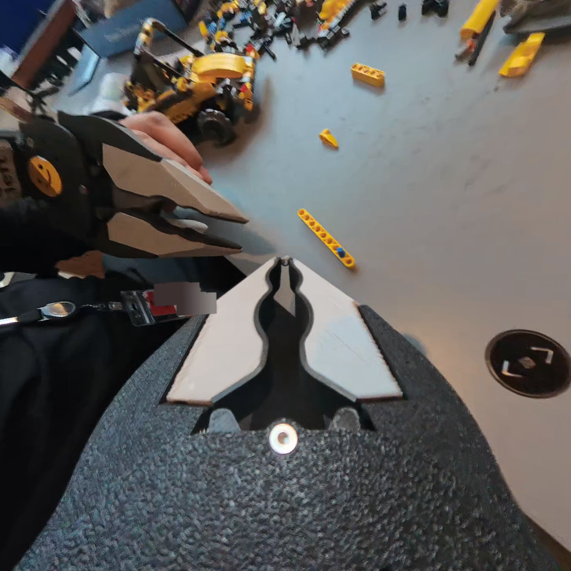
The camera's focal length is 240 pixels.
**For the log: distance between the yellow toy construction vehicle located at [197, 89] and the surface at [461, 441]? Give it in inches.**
Looks like 13.7 inches.

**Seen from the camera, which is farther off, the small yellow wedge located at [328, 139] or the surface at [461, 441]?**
The small yellow wedge located at [328, 139] lies farther out.

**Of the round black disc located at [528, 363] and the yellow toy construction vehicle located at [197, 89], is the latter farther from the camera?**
Yes

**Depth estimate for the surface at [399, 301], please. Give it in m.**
Roughly 0.166 metres.

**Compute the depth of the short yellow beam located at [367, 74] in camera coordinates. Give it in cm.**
Maybe 22.1 centimetres.

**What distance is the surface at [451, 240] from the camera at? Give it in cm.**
The depth is 16.2 centimetres.

